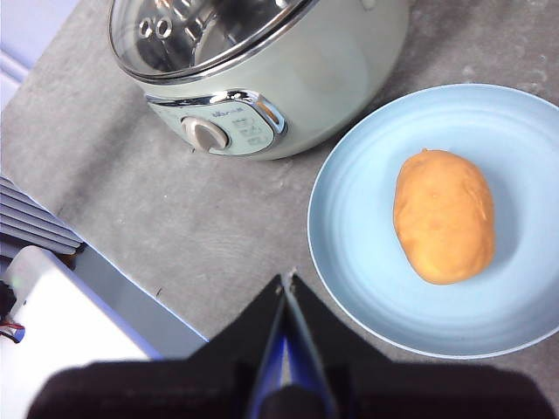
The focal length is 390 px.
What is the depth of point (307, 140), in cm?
33.2
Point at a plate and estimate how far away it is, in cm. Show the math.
Pixel: (358, 227)
Edge pixels: (433, 87), (433, 356)
Size in pixels = 356 − 87 = 269 px
Real size ≈ 20.1 cm
Distance from the camera = focal length × real size ÷ size in pixels = 390 × 20.1 ÷ 269 = 29.1 cm
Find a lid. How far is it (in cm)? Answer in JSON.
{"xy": [202, 30], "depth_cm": 40.6}
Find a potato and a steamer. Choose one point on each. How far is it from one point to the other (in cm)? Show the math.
Potato: pixel (445, 216), depth ≈ 23.7 cm
Steamer: pixel (297, 78), depth ≈ 28.0 cm
Offset in the image plane ≈ 13.0 cm
Depth offset = 28.0 − 23.7 = 4.3 cm
Distance = √(offset in the image plane² + depth offset²) = √(13.0² + 4.3²) = 13.7 cm
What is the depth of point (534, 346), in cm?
24.1
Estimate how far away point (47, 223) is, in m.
1.442
